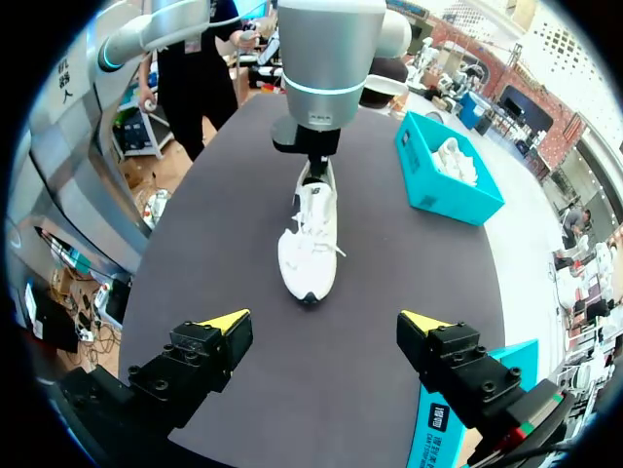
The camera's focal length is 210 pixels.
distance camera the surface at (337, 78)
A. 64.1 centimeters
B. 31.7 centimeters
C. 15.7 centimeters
C.
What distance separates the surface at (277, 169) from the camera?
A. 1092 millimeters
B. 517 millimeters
B.
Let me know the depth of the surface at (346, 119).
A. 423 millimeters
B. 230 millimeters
B.
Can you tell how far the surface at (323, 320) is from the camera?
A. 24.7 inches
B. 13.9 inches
B.
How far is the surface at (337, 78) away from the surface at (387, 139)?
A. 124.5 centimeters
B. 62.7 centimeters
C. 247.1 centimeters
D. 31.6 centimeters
B.
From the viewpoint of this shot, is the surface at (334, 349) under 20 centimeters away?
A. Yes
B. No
B.
